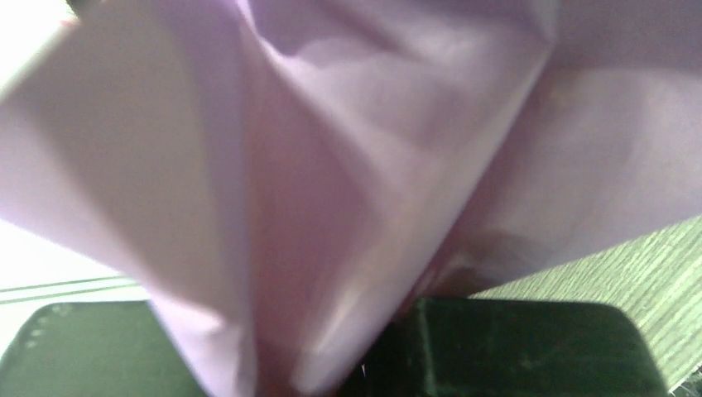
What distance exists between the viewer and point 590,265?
0.738ft

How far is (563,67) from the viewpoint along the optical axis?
101mm

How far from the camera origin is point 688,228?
194mm

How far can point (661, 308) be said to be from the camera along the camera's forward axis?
0.663 feet

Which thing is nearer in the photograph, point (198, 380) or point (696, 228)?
point (198, 380)

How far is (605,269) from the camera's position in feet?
0.721

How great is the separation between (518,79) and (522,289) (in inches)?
7.69

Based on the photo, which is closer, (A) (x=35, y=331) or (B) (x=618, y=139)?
(A) (x=35, y=331)

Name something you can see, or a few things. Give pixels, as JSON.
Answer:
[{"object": "lilac paper", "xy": [331, 189]}]

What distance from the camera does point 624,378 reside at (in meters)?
0.030

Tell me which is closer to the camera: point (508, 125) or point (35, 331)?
point (35, 331)

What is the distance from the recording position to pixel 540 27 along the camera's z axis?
0.332 feet

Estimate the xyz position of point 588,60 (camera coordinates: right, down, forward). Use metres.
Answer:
(0.068, -0.040, 0.101)

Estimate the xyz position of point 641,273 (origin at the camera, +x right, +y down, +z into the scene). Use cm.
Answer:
(17.1, 4.4, 20.8)

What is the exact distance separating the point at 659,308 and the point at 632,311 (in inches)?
0.51

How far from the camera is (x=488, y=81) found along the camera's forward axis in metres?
0.098

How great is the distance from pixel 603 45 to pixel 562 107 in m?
0.022

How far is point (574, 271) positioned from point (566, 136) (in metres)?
0.171
